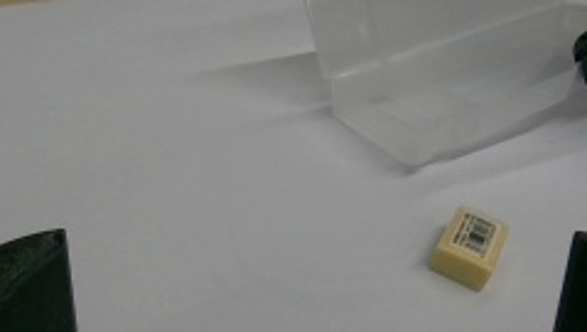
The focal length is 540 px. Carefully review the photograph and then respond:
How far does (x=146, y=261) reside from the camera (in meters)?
0.20

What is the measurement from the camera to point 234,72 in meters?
0.35

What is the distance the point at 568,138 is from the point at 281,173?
0.18m

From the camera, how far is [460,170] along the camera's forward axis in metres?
0.28

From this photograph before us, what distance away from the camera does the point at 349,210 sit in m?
0.24

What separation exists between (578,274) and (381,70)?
0.807ft

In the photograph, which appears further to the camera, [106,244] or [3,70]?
[3,70]

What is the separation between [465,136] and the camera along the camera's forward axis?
0.28m

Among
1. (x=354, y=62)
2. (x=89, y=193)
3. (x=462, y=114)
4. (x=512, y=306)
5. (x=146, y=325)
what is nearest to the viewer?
(x=146, y=325)

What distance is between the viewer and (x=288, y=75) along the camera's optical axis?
1.147 ft

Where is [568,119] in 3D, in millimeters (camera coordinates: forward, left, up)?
(346, -172, 28)

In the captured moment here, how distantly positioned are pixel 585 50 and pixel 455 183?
0.12m

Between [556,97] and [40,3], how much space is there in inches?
14.22

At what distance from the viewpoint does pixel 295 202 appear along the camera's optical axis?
9.61 inches

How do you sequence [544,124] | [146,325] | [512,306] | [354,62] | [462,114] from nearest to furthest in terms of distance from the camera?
1. [146,325]
2. [512,306]
3. [462,114]
4. [354,62]
5. [544,124]

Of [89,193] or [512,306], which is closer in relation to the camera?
[512,306]

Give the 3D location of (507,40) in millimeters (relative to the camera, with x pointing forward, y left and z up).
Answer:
(382, -146, 85)

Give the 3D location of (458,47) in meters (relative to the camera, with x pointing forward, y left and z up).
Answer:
(0.358, -0.106, 0.075)

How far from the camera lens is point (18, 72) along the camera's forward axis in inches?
12.37

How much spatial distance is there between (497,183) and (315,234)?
0.11 m

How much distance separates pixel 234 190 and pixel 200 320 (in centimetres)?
7.6

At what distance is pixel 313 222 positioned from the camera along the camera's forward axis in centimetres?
23.4
